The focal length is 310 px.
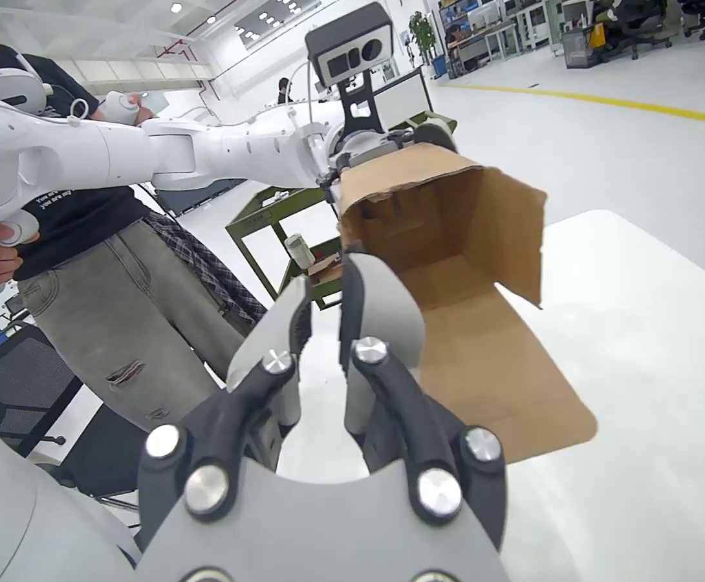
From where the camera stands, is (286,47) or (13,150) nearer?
(13,150)

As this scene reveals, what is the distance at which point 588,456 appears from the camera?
0.283 meters

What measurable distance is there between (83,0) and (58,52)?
0.728m

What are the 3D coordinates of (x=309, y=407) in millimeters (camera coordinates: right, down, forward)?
(-67, 180, 482)

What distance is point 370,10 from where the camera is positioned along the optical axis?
0.707 feet

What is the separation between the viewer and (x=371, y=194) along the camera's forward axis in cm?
16.1

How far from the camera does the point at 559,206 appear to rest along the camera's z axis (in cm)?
133.3

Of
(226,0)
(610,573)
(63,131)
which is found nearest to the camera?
(610,573)

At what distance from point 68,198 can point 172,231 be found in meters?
0.175

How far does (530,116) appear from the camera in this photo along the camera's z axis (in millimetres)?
2090

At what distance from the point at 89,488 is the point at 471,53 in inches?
183.03

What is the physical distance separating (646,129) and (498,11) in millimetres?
2592

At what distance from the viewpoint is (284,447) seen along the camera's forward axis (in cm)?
44.7

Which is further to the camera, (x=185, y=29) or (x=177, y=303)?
(x=185, y=29)

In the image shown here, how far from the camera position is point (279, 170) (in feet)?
1.406

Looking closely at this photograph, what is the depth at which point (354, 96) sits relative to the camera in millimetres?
288

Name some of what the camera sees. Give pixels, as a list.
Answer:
- carton (442, 207)

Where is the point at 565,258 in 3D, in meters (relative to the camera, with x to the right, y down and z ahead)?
(0.320, -0.049, 0.457)
